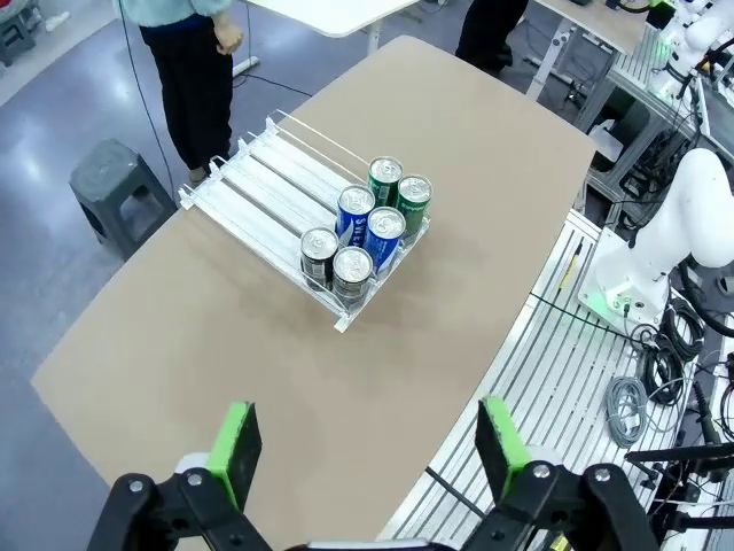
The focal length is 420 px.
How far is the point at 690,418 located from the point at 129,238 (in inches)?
75.28

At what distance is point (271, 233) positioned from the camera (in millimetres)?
688

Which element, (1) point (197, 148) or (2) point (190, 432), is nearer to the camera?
(2) point (190, 432)

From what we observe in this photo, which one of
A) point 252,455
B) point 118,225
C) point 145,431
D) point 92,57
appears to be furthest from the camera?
point 92,57

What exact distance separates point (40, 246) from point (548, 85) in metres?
3.147

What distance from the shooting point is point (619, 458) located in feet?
2.331

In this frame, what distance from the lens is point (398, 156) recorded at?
0.792 metres

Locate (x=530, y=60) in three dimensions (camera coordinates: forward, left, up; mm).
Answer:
(2475, -1138, 1545)

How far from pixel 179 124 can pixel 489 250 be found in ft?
4.019

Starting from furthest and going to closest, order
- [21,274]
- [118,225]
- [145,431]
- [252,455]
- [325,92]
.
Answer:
[21,274] → [118,225] → [325,92] → [145,431] → [252,455]

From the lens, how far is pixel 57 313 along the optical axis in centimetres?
141.1

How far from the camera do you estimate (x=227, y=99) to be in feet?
4.182

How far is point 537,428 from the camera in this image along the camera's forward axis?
0.731 m

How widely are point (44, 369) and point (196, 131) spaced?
104.1 cm

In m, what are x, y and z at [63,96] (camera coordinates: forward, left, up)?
(1.944, 1.956, 1.172)

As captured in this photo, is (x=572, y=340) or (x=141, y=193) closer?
(x=572, y=340)

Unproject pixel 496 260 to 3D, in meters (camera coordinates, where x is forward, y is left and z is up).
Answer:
(0.719, -0.229, 0.036)

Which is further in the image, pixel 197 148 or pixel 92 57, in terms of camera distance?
pixel 92 57

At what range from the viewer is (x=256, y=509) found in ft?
1.685

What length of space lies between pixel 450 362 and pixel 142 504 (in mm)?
589

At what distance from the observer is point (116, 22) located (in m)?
2.296

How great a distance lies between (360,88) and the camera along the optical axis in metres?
0.867

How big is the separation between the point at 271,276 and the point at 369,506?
1.281 ft
